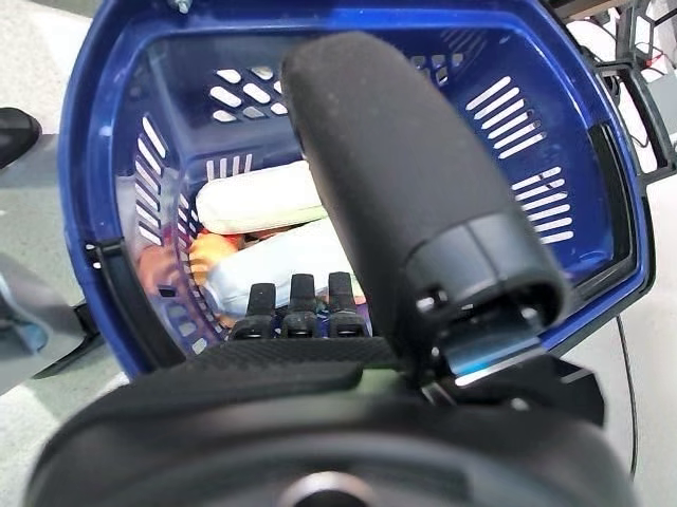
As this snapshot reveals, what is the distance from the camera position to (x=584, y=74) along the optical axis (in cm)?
32.3

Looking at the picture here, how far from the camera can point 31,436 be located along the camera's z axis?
1.268 ft

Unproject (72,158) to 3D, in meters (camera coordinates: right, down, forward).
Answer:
(-0.127, -0.044, 0.157)

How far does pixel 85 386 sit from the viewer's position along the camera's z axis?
1.349 ft

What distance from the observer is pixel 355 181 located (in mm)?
66

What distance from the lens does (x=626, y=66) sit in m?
0.357

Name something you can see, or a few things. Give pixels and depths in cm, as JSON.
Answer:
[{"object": "basket", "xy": [78, 158], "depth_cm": 16.0}]

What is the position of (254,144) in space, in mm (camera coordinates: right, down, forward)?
(-85, -113, 347)

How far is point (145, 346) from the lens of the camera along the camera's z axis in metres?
0.152

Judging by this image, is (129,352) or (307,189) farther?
(307,189)

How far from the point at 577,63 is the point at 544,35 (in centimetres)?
4.4

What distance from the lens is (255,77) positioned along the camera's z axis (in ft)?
0.865

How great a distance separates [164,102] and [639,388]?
3.565 ft

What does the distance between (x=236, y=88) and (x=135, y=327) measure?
206mm

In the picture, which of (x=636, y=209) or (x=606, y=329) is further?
(x=606, y=329)

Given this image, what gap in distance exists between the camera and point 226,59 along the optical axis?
23.6cm

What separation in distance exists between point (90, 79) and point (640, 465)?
1156mm

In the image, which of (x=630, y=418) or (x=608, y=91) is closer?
(x=608, y=91)
